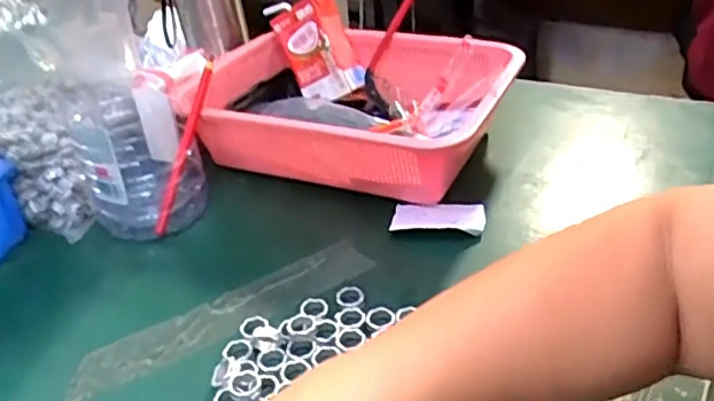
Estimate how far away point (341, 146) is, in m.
0.602
